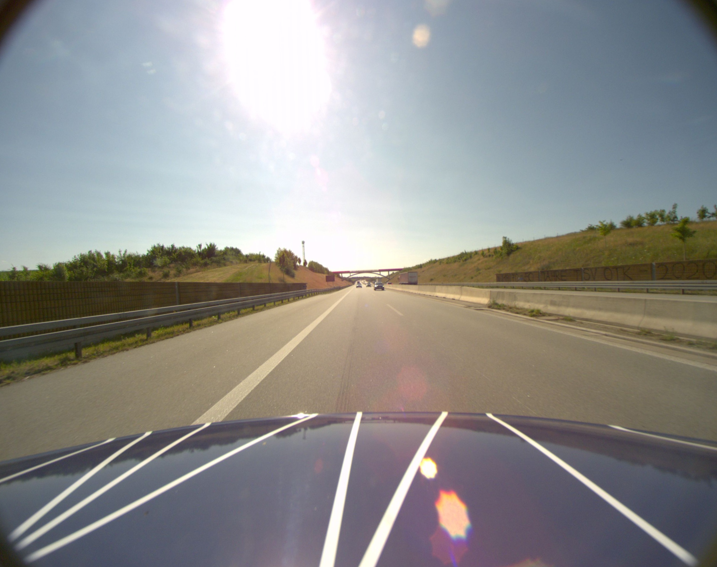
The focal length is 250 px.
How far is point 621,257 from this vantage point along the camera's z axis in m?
28.4

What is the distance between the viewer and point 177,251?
63.2m

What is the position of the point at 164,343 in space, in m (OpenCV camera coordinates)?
(-5.92, 1.84, 7.69)

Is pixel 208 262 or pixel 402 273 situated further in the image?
pixel 402 273

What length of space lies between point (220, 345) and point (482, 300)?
13.4m

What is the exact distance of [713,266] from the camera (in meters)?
15.9

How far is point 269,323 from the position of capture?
11.1 metres

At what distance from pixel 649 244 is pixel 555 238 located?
876 inches

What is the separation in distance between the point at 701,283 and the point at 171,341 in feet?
97.3

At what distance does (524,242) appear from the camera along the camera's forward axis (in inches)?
2372

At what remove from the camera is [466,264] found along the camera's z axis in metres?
76.1

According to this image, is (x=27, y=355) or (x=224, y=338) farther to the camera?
(x=224, y=338)

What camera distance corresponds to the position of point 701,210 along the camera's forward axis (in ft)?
110

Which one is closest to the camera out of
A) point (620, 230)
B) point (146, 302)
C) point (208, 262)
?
point (146, 302)

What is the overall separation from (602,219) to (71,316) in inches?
1921

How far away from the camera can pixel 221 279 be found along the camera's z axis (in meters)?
45.8

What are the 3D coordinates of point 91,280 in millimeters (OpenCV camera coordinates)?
(-37975, -470, 36031)

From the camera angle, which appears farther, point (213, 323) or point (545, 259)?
point (545, 259)

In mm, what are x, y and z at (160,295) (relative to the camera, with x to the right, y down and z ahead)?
(-8142, 493, 10374)

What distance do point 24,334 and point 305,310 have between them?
1153 cm

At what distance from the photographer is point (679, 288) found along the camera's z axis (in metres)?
16.4

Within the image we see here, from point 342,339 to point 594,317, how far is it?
25.2ft

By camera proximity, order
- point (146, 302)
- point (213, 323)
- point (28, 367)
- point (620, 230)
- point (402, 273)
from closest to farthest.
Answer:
point (28, 367)
point (146, 302)
point (213, 323)
point (620, 230)
point (402, 273)
